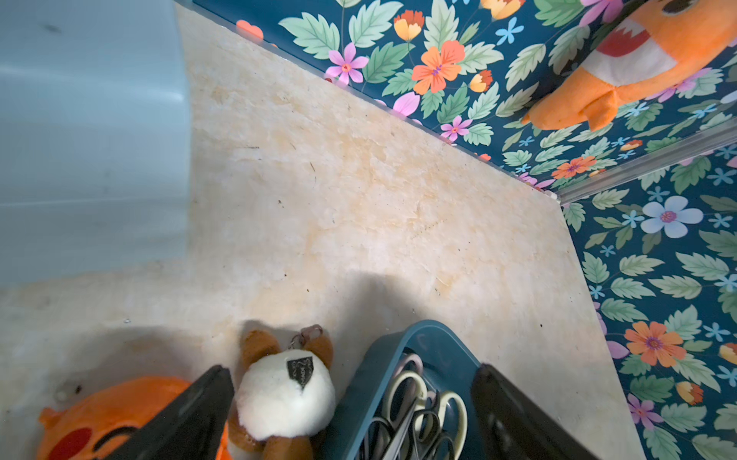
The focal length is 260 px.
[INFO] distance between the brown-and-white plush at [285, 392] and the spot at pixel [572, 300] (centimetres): 66
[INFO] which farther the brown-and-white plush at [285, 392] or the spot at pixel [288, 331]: spot at pixel [288, 331]
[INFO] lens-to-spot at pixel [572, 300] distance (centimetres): 57
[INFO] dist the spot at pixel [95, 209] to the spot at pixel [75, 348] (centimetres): 11
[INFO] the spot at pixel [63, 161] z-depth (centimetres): 8
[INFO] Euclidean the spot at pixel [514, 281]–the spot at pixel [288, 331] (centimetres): 42
